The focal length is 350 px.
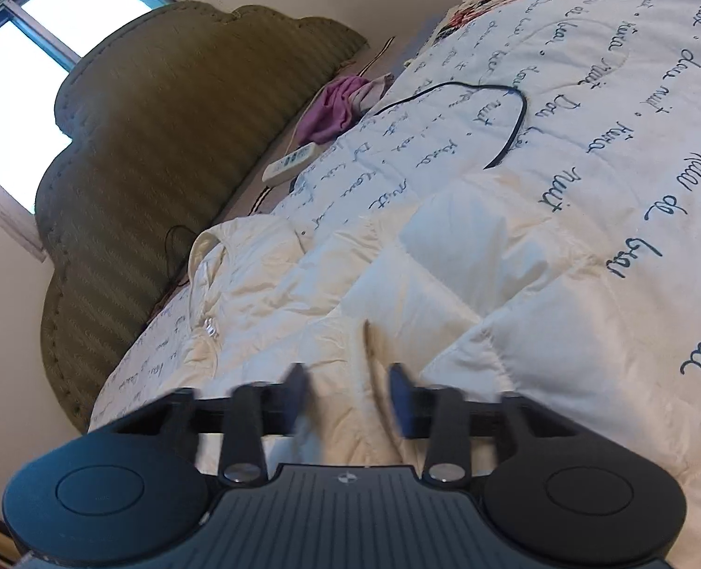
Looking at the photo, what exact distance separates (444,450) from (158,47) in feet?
4.606

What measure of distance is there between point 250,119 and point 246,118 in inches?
0.62

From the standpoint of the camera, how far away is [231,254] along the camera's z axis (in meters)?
0.410

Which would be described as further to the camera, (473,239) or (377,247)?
(377,247)

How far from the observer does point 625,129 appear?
6.32 inches

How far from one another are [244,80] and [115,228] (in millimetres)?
740

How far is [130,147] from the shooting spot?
865 mm

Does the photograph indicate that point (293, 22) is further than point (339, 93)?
Yes

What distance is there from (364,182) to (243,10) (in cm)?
141.3

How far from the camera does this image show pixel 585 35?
20.6 cm

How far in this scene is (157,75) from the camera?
903 millimetres

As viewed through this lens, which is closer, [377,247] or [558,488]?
[558,488]

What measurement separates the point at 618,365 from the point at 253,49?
1.543m

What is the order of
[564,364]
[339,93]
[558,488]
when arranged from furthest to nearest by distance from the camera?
1. [339,93]
2. [564,364]
3. [558,488]

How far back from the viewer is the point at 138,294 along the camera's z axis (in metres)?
0.885

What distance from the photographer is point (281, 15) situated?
124.7cm

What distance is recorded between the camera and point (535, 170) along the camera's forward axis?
0.202m

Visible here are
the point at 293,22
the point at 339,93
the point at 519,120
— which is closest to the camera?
the point at 519,120

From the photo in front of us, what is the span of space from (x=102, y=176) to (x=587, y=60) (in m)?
1.131

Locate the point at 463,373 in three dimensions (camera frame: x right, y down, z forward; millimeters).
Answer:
(42, 33, 123)

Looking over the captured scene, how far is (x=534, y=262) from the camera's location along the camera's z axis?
0.380ft

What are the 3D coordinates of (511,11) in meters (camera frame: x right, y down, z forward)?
(0.200, -0.338, 0.295)

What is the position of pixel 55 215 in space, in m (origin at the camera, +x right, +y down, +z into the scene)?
(-0.843, -0.203, 0.718)
